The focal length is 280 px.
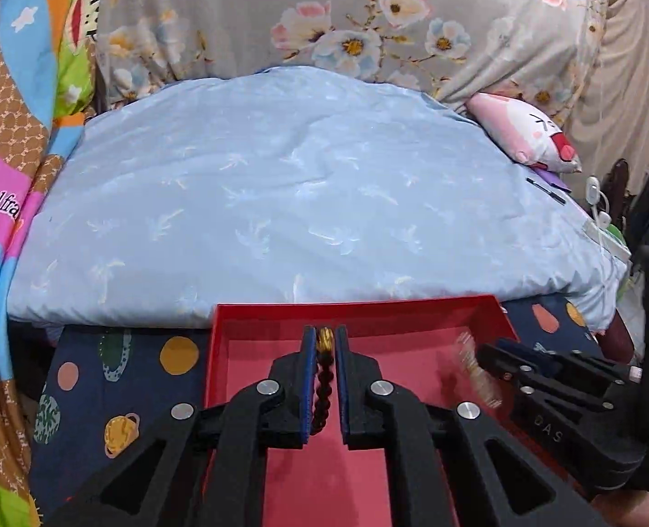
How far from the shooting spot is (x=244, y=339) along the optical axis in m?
0.215

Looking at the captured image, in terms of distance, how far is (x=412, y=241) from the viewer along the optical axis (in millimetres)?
293

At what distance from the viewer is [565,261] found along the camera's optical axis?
12.81 inches

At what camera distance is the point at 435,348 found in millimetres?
237

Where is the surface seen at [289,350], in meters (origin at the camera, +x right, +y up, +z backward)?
(-0.029, -0.071, -0.218)

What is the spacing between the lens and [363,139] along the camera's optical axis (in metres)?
0.498

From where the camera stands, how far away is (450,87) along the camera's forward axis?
30.81 inches

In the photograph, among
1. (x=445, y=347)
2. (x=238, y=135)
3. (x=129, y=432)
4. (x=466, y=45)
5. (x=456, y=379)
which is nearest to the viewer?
(x=129, y=432)

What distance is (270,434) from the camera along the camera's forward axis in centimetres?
6.1

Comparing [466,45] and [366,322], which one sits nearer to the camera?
[366,322]

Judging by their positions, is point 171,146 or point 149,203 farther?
point 171,146

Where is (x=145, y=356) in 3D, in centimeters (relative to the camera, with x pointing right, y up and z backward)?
(-15.3, -8.0, -19.6)

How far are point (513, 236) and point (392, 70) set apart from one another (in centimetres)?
74.8

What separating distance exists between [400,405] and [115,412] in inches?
8.79

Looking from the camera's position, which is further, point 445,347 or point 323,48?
point 323,48

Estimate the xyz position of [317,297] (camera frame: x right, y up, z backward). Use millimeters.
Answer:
(-5, -27, -224)

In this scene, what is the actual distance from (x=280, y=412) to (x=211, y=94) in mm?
792

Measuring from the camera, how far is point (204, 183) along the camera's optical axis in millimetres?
316

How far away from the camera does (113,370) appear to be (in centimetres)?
17.9

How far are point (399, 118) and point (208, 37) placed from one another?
24.94 inches

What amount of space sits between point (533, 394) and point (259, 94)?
80.0 cm

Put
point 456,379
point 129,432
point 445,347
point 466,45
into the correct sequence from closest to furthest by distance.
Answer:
point 129,432, point 456,379, point 445,347, point 466,45

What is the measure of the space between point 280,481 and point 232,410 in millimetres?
138
